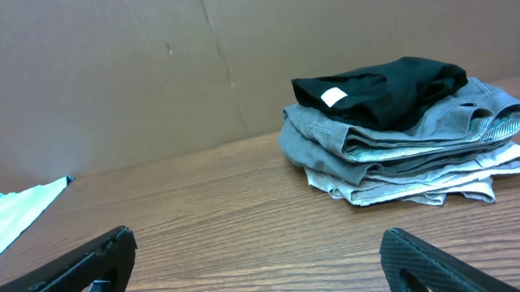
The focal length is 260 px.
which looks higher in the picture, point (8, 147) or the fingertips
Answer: Point (8, 147)
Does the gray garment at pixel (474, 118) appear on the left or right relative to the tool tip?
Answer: Right
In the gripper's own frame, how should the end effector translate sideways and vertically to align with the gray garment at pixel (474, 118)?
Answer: 24.4 centimeters to the right, then 2.5 centimeters down
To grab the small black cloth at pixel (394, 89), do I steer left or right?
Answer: Right
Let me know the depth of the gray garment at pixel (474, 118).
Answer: Roughly 29.5 centimeters
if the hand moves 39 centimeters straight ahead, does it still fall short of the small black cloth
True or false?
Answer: False
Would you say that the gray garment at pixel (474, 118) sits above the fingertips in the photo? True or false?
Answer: True
